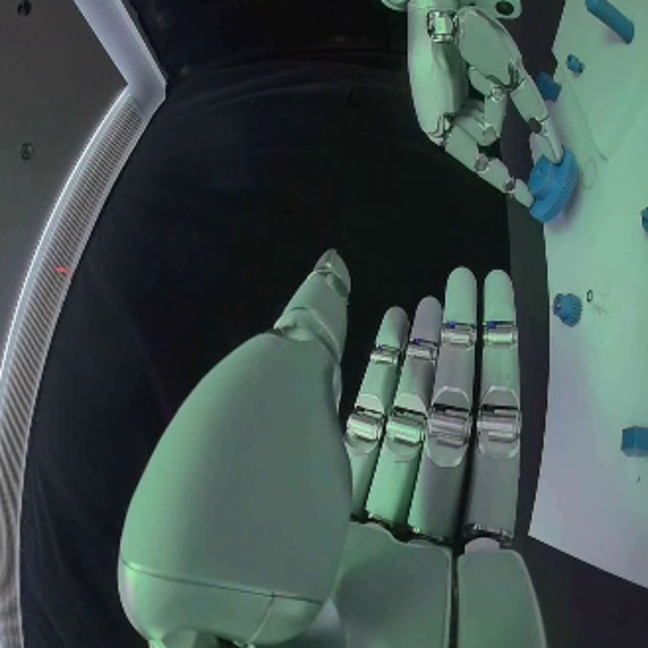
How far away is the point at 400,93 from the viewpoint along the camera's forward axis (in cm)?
82.8

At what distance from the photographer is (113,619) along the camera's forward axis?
1.444 feet

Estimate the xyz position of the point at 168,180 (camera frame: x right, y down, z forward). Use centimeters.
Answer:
(-61.0, -47.8, 91.4)

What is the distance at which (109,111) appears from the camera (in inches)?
37.05

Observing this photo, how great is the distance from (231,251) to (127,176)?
85.8 centimetres

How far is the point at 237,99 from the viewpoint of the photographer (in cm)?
99.4

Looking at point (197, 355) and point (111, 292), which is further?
point (111, 292)

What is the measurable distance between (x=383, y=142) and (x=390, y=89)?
0.876ft

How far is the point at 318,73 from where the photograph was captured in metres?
0.945

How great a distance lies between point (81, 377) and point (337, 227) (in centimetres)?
97.9

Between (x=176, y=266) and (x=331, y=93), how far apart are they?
746 millimetres

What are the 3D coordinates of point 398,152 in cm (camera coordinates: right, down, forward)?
(22.4, -41.3, 73.4)

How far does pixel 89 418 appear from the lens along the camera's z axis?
663 millimetres

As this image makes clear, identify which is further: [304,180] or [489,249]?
[304,180]

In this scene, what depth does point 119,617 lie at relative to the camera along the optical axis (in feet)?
1.450

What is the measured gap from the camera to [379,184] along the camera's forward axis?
0.707m

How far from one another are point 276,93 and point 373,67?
39.5 centimetres

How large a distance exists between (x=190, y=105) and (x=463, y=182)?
1.257m

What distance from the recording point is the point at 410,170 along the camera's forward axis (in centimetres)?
70.5

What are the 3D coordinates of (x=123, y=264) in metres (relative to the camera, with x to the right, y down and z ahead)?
(-0.748, -0.199, 0.829)
